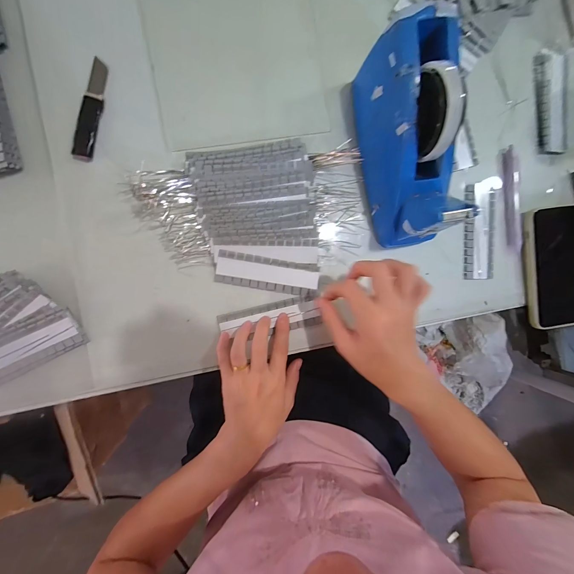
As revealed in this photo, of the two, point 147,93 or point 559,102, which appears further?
point 559,102

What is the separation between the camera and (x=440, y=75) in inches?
9.72

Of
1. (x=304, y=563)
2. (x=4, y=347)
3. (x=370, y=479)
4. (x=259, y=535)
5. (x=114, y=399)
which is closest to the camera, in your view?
(x=304, y=563)

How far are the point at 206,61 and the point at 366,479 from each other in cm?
55.9

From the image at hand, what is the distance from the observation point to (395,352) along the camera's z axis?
0.880 ft

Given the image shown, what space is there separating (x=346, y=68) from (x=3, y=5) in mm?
393

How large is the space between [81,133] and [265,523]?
18.07 inches

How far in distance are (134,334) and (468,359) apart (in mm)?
887

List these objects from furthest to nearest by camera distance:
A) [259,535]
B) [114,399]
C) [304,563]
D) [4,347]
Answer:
[114,399] → [4,347] → [259,535] → [304,563]

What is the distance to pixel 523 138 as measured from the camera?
37.8 cm

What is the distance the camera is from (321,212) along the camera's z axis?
34.0 cm

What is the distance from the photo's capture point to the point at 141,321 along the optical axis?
333 mm

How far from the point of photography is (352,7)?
349 mm

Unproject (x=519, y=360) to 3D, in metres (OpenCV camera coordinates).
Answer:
(1.059, 0.336, 1.294)

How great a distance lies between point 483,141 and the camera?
0.373m

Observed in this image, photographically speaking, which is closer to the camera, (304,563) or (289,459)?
(304,563)

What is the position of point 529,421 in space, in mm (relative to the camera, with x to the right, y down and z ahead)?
(1167, 648, 1367)

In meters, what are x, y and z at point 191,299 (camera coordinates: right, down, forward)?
(-0.117, 0.015, 0.341)

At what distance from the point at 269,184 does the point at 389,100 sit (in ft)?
0.492

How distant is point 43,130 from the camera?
1.024 ft

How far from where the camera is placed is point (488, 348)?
2.694 feet

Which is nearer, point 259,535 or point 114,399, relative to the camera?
point 259,535

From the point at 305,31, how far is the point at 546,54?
32.2 centimetres
